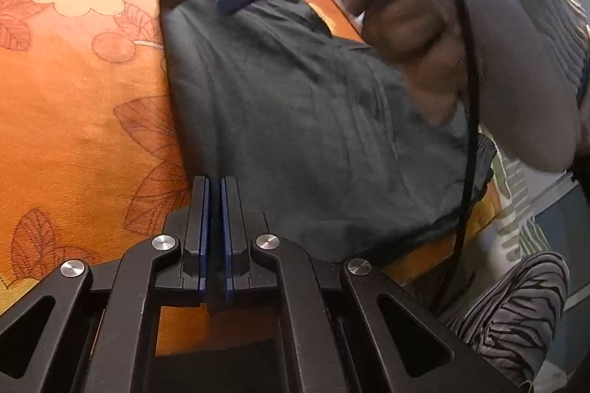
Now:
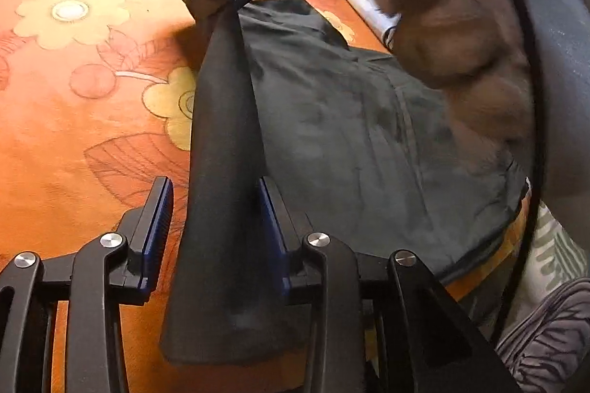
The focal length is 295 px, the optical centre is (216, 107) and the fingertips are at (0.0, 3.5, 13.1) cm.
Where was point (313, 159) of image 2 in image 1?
[308, 128]
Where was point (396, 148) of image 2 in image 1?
[375, 126]
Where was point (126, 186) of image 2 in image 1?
[154, 141]
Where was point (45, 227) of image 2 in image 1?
[77, 179]
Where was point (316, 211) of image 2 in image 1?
[313, 172]
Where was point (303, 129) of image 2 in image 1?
[299, 101]
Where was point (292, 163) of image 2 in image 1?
[291, 131]
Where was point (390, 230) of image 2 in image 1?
[375, 192]
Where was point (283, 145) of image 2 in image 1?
[282, 115]
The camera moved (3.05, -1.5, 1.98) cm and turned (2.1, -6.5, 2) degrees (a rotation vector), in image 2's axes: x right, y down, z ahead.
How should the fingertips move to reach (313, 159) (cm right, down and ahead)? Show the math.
Same point in image 1: (308, 128)
Lens distortion: small
Without the rotation = (308, 128) rotated by (-2.1, 6.5, -2) degrees = (348, 136)
Parallax in x = 348 - 313 = 35 px
Pixels from centre = 348 - 216 = 132 px
Depth = (focal length * move right - pixels from centre * move ahead) / parallax = (295 * 3.05 - 132 * 1.98) / 35 = (899.75 - 261.36) / 35 = 638.39 / 35 = 18.2 cm
Right of the camera ~ 6.3 cm
Down from the camera ~ 3.4 cm
From the fingertips = (right, down, depth) - fingertips = (6.3, 3.4, 18.2) - (0.0, 3.5, 13.1) = (6.3, -0.1, 5.1) cm
Between the fingers? no
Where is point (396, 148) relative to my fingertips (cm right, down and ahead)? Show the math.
Same point in image 1: (375, 126)
Lens distortion: too large to triangulate
Depth ~ 20.2 cm
Right of the camera ~ 14.3 cm
Down from the camera ~ 3.3 cm
From the fingertips = (right, down, depth) - fingertips = (14.3, 3.3, 20.2) - (0.0, 3.5, 13.1) = (14.3, -0.2, 7.1) cm
Between the fingers? no
